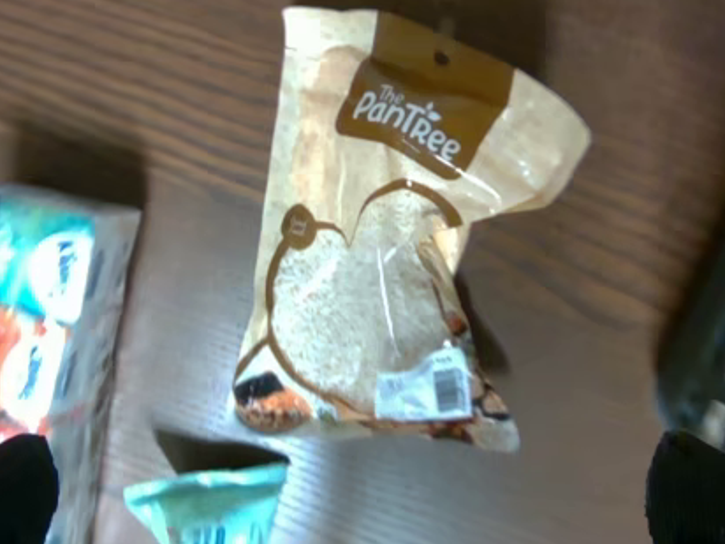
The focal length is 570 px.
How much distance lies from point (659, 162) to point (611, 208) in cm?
3.2

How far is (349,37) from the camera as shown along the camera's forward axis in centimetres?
26.4

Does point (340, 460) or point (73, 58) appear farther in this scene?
point (340, 460)

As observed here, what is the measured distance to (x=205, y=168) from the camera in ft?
0.976

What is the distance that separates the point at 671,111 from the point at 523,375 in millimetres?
157

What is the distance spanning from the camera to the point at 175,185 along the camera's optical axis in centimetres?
29.9

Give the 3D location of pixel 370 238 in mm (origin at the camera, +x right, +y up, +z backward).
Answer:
(3, 16, -280)

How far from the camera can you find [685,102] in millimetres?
297

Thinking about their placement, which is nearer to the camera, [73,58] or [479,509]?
[73,58]

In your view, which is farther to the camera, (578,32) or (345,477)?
(345,477)

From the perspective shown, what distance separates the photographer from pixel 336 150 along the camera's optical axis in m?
0.268

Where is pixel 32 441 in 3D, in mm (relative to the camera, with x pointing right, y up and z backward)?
(-55, -28, -92)

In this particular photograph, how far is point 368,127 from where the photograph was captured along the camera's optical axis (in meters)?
0.255

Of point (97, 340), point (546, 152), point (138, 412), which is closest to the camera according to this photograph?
point (546, 152)

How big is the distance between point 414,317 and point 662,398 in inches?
5.78

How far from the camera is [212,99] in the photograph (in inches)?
11.45

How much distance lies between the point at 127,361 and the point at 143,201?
0.303ft

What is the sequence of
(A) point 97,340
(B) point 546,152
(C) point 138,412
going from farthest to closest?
(C) point 138,412
(A) point 97,340
(B) point 546,152

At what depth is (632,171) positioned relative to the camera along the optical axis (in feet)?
0.997

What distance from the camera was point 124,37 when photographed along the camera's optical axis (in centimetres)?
28.3

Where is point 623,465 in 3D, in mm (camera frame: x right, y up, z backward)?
(149, -111, -338)

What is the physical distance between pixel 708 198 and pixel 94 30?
1.081ft

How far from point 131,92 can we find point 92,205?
0.064 meters
